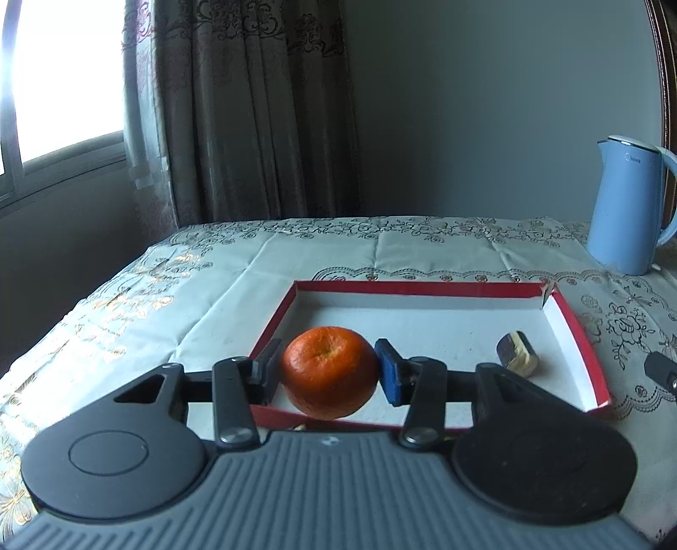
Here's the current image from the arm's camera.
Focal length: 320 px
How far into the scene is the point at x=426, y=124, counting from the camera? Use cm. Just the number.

108.2

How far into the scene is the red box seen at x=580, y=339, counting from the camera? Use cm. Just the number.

23.3

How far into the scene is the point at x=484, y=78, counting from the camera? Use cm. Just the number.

87.6

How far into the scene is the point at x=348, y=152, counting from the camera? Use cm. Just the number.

130.1

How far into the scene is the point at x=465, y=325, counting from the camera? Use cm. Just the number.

32.1

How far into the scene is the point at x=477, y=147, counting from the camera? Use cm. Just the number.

100.9

